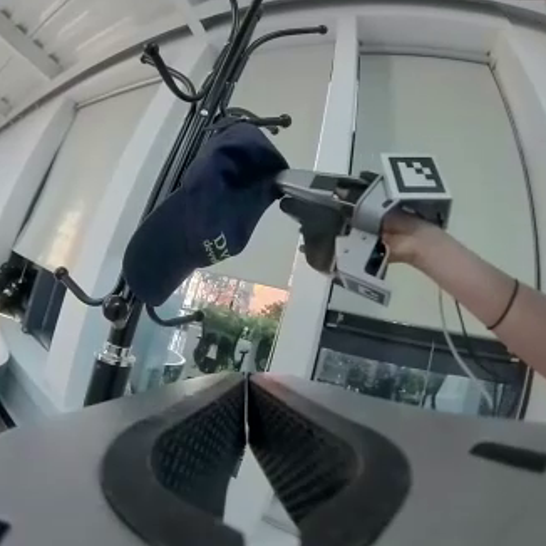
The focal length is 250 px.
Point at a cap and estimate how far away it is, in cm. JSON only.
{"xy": [203, 215], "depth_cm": 27.5}
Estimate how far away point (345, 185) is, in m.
0.267
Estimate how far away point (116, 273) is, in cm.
109.4
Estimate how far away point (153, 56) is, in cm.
29.4
